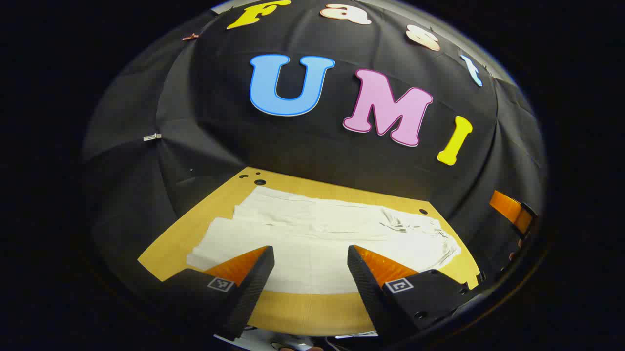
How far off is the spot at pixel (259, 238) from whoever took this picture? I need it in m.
0.375 m
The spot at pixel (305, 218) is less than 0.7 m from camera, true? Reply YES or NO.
YES
